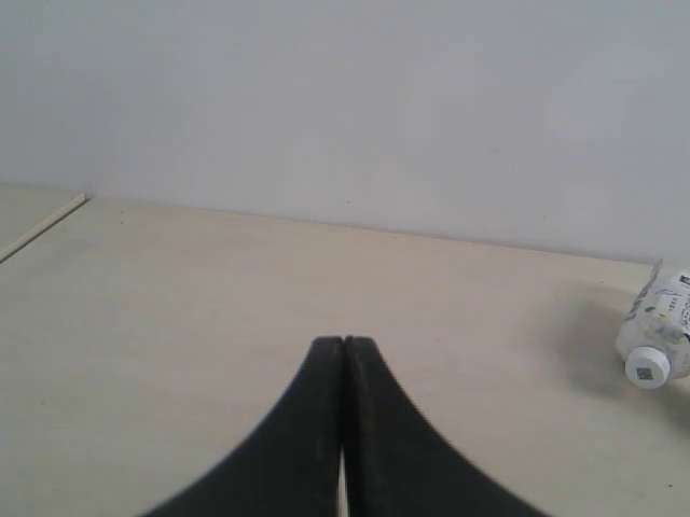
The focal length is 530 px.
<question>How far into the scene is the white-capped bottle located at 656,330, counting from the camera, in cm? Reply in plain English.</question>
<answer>The estimated depth of the white-capped bottle located at 656,330 from the camera is 44.6 centimeters.</answer>
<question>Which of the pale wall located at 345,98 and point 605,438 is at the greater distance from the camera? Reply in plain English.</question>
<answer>Given the pale wall located at 345,98 and point 605,438, the farther one from the lens is the pale wall located at 345,98.</answer>
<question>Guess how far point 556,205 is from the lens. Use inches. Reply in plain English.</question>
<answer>From the lens, point 556,205 is about 25.5 inches away.</answer>
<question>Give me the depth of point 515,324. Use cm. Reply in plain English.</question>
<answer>From the viewpoint of this photo, point 515,324 is 52.5 centimeters away.</answer>
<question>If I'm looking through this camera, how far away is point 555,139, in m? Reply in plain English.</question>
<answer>Point 555,139 has a depth from the camera of 0.606 meters.</answer>
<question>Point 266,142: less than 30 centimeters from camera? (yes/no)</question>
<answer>no</answer>
